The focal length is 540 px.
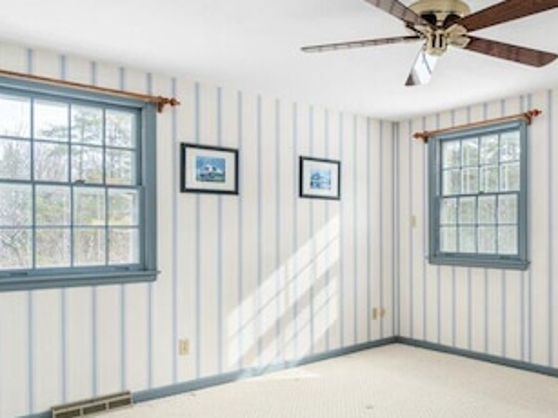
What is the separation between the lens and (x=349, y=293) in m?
5.25

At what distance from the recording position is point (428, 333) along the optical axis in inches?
207

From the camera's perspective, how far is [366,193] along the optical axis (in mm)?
5435

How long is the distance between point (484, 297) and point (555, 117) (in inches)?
66.7

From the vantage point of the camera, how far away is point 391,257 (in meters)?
5.61

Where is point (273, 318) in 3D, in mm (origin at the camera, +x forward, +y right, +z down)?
(4709, -17, 948)

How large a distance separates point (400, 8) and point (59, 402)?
3.18 m

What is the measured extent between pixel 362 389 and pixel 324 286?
4.08ft

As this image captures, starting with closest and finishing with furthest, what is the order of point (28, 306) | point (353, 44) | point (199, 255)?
point (353, 44) → point (28, 306) → point (199, 255)

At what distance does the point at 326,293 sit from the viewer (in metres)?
5.07

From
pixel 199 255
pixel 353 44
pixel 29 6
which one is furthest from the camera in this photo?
pixel 199 255

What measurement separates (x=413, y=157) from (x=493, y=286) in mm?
1575

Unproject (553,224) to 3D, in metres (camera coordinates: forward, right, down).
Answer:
(4.14, 2.25, 0.13)

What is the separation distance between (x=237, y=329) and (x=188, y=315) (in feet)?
1.47

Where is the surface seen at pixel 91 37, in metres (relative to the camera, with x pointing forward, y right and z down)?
(3.50, -1.06, -1.01)

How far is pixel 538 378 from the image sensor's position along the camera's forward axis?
4031 millimetres

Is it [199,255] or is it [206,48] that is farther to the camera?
[199,255]

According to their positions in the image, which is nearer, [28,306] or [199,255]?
[28,306]

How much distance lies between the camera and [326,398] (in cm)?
385

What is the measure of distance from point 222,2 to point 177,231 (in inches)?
74.4

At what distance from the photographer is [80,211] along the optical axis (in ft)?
12.9

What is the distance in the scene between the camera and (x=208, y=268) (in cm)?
439

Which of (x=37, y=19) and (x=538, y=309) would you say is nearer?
(x=37, y=19)
